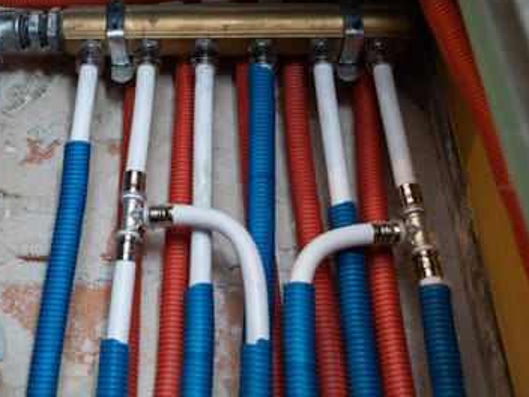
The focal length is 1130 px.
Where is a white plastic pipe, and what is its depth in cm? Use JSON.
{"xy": [202, 170], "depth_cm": 91.7}
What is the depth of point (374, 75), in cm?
95.3
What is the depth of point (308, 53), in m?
0.976
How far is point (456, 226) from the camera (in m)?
0.924
